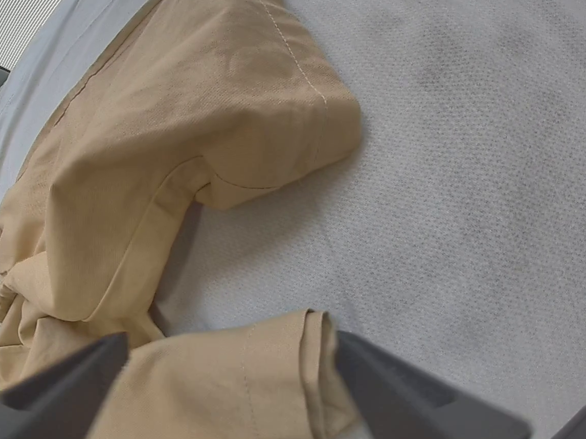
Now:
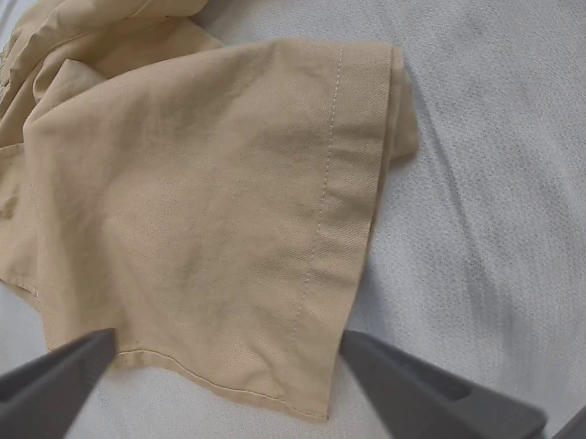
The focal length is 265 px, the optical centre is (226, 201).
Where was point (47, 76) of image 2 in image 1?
[28, 326]
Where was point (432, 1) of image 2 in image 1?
[418, 291]
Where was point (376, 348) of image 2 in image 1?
on the gripper
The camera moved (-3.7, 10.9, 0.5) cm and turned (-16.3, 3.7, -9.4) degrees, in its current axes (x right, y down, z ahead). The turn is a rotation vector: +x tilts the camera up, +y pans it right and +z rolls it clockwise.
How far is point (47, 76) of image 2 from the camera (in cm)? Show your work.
Same point in image 1: (28, 326)
Lens distortion: too large to triangulate
Depth ~ 15.5 cm
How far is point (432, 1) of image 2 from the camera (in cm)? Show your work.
Same point in image 1: (418, 291)
Lens distortion: too large to triangulate
Depth ~ 8.3 cm
